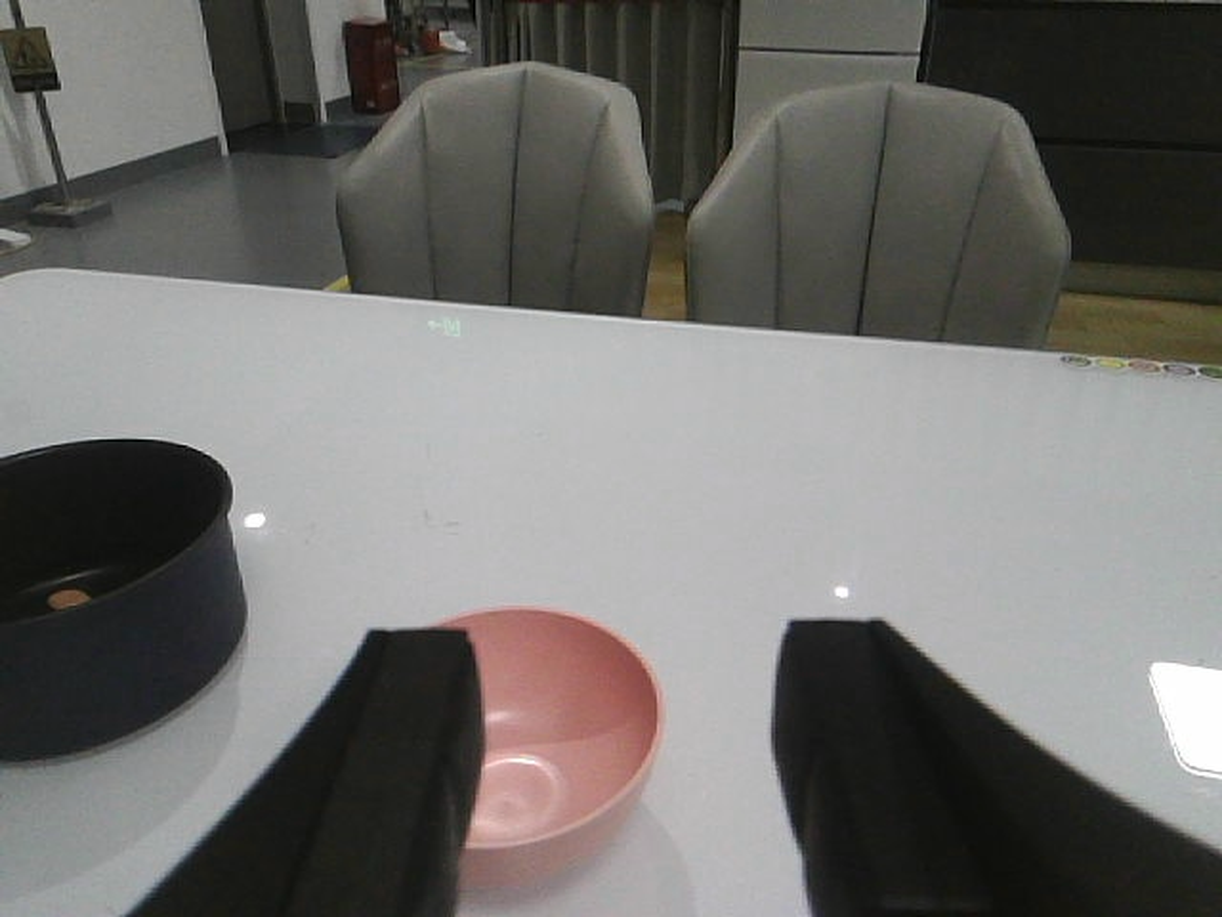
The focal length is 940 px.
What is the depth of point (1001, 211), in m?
1.156
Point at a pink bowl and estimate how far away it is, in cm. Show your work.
Pixel: (569, 692)
Edges: (547, 611), (567, 866)
Size in the image = sqrt((567 - 547)**2 + (866 - 611)**2) = 256 px
Physical size ~ 11.5 cm
Depth = focal length * physical size / size in the image = 940 * 11.5 / 256 = 42.2 cm
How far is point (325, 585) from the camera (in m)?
0.559
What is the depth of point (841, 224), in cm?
126.8
